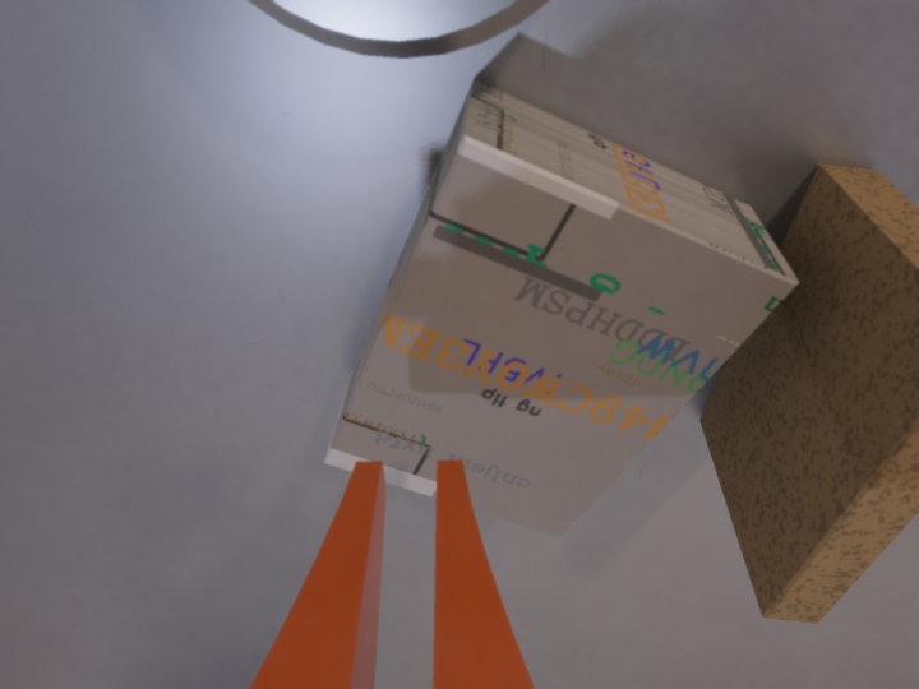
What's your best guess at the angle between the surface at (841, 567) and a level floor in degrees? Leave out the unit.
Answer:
0
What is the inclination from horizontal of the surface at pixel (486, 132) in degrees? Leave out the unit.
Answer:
90
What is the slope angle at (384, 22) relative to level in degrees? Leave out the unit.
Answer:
0
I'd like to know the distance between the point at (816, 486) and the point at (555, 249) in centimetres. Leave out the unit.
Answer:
8.0
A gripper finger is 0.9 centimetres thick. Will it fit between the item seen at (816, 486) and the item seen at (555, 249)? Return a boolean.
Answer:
true
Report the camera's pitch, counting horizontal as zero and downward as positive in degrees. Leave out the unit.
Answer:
51
